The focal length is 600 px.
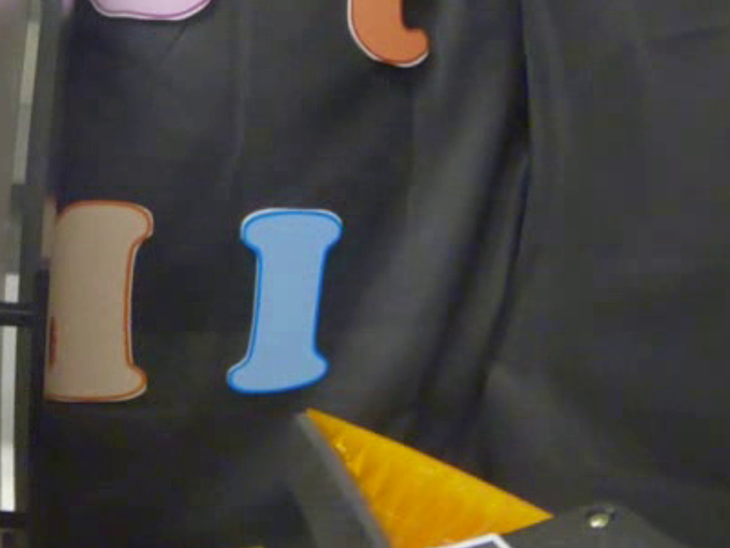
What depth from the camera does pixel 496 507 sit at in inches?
4.48

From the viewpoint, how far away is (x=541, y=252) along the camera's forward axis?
3.248 ft

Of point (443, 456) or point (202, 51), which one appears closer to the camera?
point (202, 51)

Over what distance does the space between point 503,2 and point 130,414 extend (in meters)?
1.008

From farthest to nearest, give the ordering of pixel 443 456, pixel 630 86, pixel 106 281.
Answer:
pixel 443 456 → pixel 630 86 → pixel 106 281

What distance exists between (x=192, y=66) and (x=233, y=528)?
0.866m

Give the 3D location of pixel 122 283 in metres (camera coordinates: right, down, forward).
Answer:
(-0.325, 0.019, 0.744)

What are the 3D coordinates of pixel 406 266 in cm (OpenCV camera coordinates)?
(6.8, -1.2, 94.0)

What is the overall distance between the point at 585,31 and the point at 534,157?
0.860ft

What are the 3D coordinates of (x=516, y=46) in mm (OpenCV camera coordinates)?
(304, -433, 971)

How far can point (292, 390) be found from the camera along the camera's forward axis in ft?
3.002

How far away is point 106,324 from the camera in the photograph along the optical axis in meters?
0.745

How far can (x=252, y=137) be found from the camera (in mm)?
787

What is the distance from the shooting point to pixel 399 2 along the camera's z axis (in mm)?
860

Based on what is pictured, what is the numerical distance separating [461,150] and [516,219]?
0.581 ft

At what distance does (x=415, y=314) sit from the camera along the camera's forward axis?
37.58 inches

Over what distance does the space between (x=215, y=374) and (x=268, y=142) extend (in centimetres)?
39.4

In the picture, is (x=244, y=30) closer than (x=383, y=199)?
Yes

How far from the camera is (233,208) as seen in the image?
797 millimetres

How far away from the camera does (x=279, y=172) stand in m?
0.817

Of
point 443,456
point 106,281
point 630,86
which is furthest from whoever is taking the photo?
point 443,456

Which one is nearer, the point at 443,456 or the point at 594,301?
the point at 594,301

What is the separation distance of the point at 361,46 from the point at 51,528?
99.7 cm
